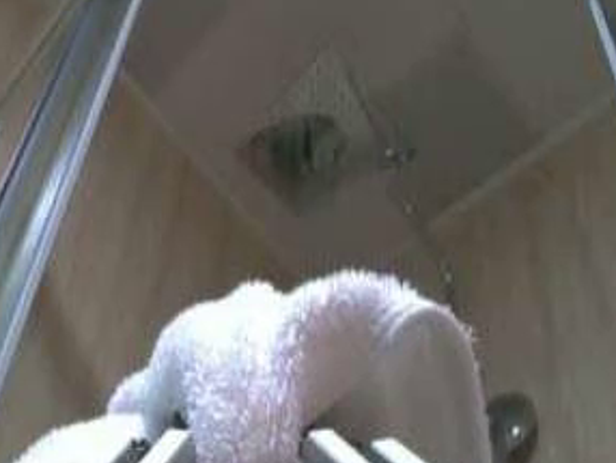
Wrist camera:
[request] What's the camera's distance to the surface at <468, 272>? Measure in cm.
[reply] 148.5cm
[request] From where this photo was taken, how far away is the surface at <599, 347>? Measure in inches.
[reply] 47.5in
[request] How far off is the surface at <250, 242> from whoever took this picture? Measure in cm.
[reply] 164.5cm
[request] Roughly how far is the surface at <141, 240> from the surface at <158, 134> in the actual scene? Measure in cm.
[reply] 23.2cm
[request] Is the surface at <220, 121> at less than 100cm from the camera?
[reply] No
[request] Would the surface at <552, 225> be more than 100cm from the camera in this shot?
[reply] Yes
